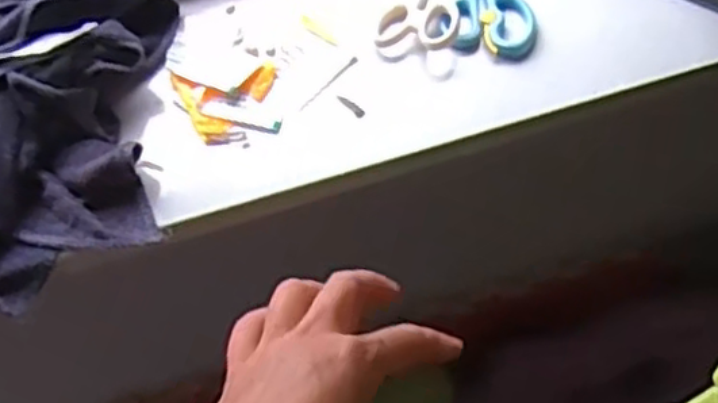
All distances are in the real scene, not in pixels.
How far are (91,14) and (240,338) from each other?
22.9cm

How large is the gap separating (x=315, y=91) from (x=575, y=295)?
0.484 metres

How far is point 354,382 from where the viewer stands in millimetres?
389

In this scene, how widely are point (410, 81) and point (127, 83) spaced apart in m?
0.176

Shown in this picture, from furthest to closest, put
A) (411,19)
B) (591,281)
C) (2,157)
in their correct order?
(591,281)
(411,19)
(2,157)

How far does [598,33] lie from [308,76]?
19.8 cm

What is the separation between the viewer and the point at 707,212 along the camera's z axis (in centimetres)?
88.6

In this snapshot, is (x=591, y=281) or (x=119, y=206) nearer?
(x=119, y=206)

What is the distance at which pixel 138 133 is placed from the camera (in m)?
0.554

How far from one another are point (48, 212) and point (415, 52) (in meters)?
0.246

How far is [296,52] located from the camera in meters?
0.571

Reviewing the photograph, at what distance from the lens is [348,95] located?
1.808 ft

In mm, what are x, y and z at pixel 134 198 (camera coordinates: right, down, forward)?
(-130, -2, 521)

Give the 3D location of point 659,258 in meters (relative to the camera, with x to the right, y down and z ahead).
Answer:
(0.307, 0.059, 0.892)

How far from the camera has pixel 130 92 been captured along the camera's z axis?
0.548m

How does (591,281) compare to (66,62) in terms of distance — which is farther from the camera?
(591,281)

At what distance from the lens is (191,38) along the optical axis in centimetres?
58.1

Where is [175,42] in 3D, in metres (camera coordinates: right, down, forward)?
(-0.119, -0.103, 0.575)

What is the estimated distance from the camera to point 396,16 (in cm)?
56.4

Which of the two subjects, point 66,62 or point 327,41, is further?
point 327,41

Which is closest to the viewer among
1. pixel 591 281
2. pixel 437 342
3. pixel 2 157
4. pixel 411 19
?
pixel 437 342

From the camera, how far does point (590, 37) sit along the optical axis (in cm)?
58.3

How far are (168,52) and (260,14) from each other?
6.7 centimetres
